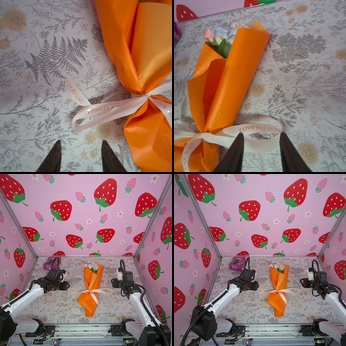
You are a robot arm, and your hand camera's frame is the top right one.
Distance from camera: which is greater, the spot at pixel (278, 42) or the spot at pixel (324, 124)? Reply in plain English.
Of the spot at pixel (278, 42) and the spot at pixel (324, 124), the one with the larger depth is the spot at pixel (278, 42).
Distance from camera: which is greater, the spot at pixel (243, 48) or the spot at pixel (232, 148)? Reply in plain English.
Of the spot at pixel (243, 48) and the spot at pixel (232, 148), the one with the larger depth is the spot at pixel (243, 48).
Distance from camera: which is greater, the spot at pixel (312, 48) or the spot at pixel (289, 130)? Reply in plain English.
Of the spot at pixel (312, 48) and the spot at pixel (289, 130), the one with the larger depth is the spot at pixel (312, 48).
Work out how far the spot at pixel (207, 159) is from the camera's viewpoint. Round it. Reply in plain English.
Looking through the camera, the spot at pixel (207, 159) is about 22 cm away.
